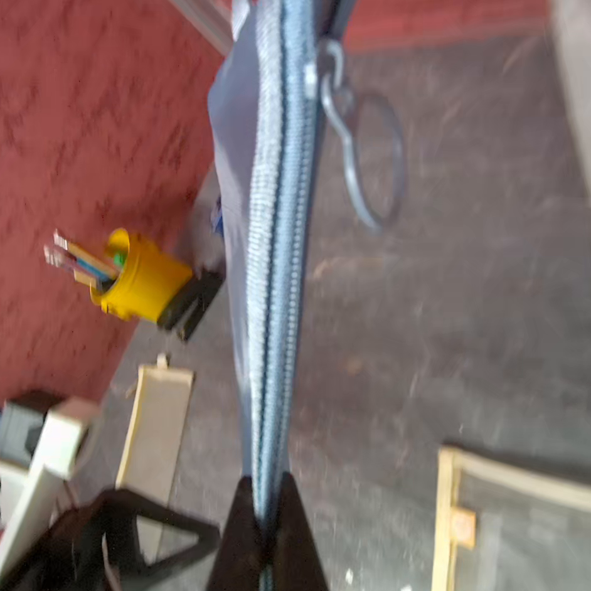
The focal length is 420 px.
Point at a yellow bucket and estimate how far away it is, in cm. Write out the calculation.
Position in the image: (155, 276)
Edges: (112, 313), (157, 247)
Size in pixels = sqrt((157 - 112)^2 + (313 - 247)^2) = 80 px
Actual size: about 10.3 cm
Distance = focal length * actual size / size in pixels = 420 * 10.3 / 80 = 54.1 cm
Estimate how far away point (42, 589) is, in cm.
22.9
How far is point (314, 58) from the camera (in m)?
0.074
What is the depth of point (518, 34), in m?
0.413
